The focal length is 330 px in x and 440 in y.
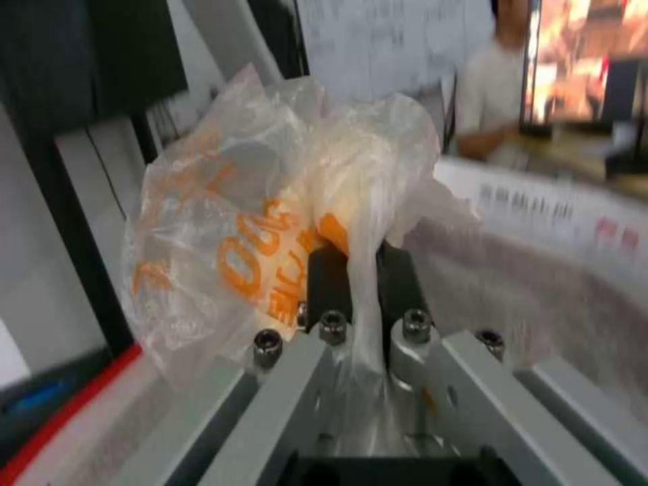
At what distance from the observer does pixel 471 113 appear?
1.651 metres

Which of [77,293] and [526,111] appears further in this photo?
[526,111]

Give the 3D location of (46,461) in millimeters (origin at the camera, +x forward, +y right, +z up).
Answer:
(182, -155, -90)

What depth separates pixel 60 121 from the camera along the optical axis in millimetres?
659

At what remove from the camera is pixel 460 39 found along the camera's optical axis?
257.1cm

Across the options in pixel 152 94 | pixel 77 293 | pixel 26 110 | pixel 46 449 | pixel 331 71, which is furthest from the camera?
pixel 331 71

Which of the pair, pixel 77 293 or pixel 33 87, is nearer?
pixel 33 87

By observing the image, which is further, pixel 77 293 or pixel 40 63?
pixel 77 293

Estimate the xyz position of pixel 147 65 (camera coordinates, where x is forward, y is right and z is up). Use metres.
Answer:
(1.018, -0.554, 0.420)

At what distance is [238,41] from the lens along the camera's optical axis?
1.369 meters

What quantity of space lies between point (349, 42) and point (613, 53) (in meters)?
1.814

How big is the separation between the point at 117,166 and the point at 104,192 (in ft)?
0.398

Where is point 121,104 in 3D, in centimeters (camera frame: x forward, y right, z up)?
(86.6, -54.1, 28.1)

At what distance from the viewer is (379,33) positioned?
2.457 meters

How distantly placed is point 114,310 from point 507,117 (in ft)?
5.532

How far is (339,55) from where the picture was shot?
245.2cm

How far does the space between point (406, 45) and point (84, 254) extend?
2.424 meters

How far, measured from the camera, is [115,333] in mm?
803

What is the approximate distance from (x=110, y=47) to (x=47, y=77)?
0.241 metres

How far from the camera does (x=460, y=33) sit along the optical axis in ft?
8.390

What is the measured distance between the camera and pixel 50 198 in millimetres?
678

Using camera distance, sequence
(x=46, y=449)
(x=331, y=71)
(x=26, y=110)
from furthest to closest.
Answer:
(x=331, y=71)
(x=26, y=110)
(x=46, y=449)

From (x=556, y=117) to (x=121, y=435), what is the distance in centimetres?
122.9
